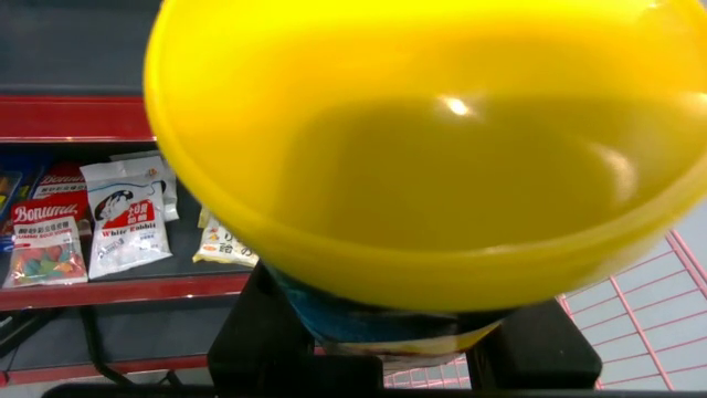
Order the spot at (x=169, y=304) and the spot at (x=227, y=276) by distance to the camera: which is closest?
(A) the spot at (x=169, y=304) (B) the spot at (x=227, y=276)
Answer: B
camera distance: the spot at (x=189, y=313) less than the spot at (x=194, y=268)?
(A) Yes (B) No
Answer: B
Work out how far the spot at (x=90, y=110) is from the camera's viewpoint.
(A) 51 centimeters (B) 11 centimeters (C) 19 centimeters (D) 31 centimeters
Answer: D
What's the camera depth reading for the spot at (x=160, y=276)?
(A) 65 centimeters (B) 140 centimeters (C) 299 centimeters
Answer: A
